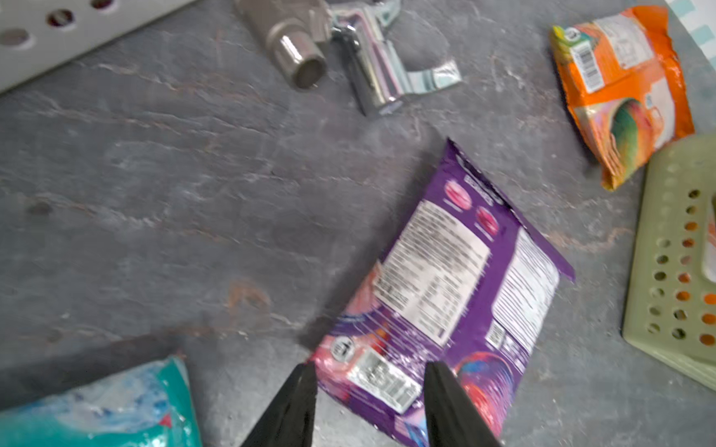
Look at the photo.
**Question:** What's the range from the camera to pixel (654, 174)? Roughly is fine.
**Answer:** Somewhere near 27 cm.

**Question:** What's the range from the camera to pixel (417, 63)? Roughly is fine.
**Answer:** Somewhere near 19 cm.

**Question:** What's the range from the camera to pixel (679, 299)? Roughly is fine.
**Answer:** Somewhere near 22 cm.

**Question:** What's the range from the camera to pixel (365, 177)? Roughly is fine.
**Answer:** Somewhere near 17 cm.

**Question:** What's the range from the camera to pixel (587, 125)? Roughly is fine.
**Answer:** Somewhere near 22 cm.

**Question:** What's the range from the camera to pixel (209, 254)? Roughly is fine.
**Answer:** Somewhere near 13 cm.

